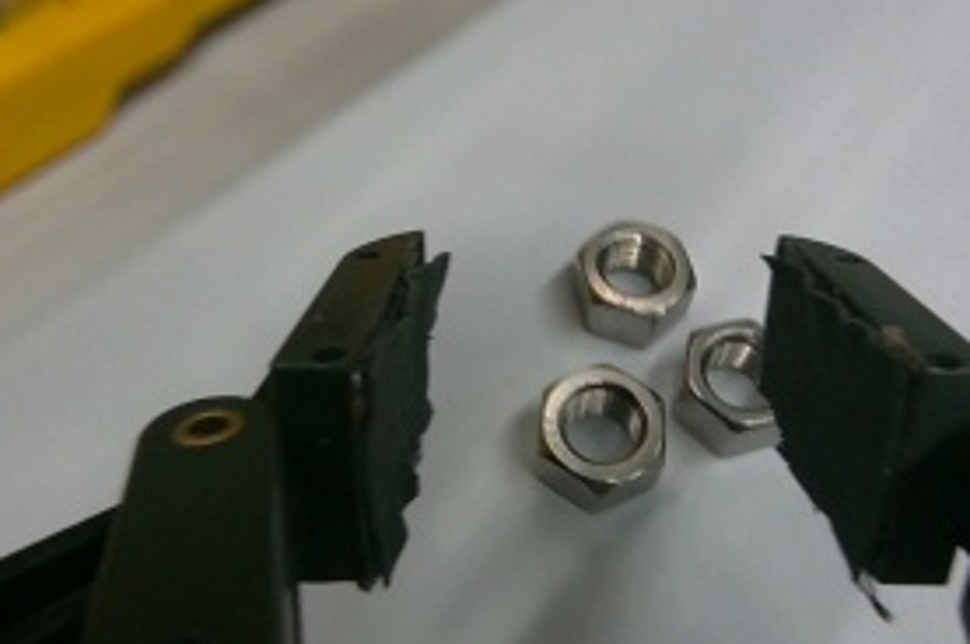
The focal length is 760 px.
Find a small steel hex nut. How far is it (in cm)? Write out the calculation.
Pixel: (597, 481)
Edge pixels: (600, 365), (600, 509)
Size in the image = 509 − 365 = 144 px
Real size ≈ 2.4 cm
Distance = focal length × real size ÷ size in the image = 760 × 2.4 ÷ 144 = 12.7 cm
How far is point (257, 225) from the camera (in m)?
0.161
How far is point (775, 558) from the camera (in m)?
0.128
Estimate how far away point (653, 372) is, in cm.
14.6
